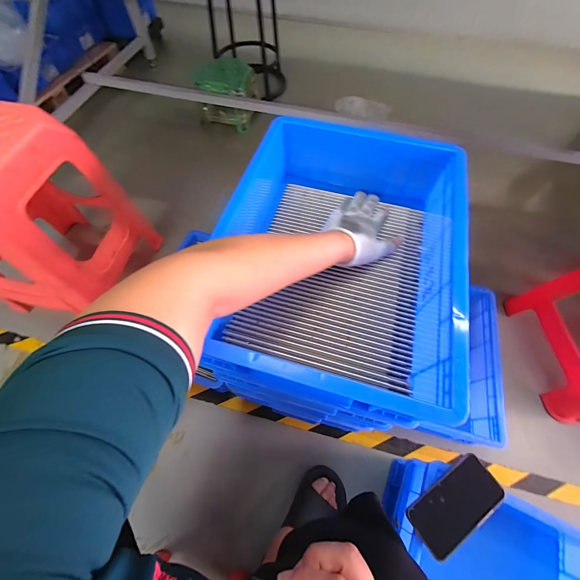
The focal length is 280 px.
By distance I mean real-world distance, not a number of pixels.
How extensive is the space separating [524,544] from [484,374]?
321 mm

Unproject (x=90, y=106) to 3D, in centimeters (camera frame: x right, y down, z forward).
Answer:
(-93.8, -86.0, 130.6)

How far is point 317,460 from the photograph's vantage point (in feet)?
2.209

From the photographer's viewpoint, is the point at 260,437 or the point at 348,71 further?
the point at 348,71

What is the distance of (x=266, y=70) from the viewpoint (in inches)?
50.23

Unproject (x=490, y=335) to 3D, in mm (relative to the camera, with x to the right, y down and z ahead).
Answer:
(524, 118, 727)

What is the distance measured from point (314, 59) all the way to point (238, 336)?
1.939 m

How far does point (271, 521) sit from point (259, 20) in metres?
1.710

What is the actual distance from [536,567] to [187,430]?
0.734 m

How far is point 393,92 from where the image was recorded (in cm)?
167.5

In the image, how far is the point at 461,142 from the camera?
1.602 m

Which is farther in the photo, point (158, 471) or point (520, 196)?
point (520, 196)

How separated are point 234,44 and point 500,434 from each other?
6.217 ft

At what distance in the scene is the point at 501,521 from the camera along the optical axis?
0.517 m

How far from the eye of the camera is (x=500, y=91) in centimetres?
138.6

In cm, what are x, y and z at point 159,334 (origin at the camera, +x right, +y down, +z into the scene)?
(-8.4, 2.9, 17.9)

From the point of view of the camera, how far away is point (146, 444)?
150mm

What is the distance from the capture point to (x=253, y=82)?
1.217 m

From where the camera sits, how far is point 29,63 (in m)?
0.970

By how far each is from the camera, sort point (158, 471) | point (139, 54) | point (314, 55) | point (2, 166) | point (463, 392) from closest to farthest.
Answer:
point (463, 392)
point (2, 166)
point (158, 471)
point (139, 54)
point (314, 55)

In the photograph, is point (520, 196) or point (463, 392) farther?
point (520, 196)

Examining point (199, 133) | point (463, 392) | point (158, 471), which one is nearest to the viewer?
point (463, 392)

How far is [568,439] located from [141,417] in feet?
3.342
